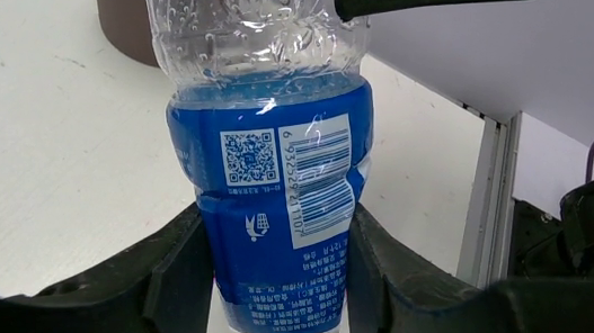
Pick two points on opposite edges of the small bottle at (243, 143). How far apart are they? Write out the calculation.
Real span ≈ 5.4 cm
Opposite edges: (174, 147), (371, 137)
Span in the image = √((371 − 174)² + (147 − 137)²) = 197 px
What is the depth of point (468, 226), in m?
0.520
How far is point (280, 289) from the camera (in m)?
0.119
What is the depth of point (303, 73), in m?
0.111
